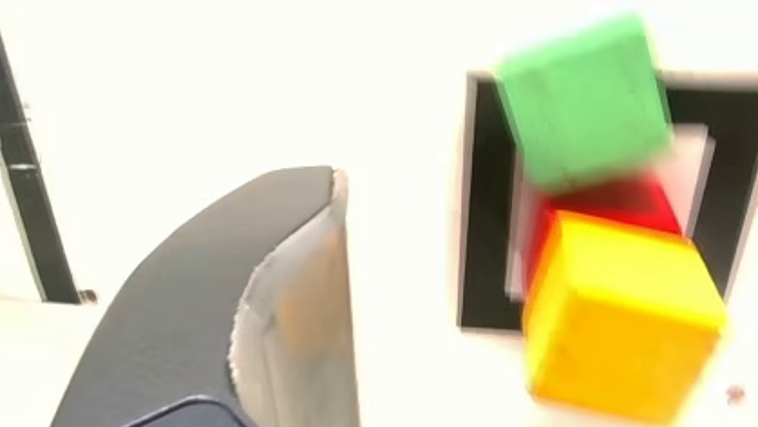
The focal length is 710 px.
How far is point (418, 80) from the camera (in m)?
0.241
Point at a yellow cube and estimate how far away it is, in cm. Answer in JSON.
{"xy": [625, 315], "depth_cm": 18.1}
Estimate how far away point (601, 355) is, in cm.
18.8
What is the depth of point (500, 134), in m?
0.245
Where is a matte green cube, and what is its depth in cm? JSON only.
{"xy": [585, 107], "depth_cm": 19.9}
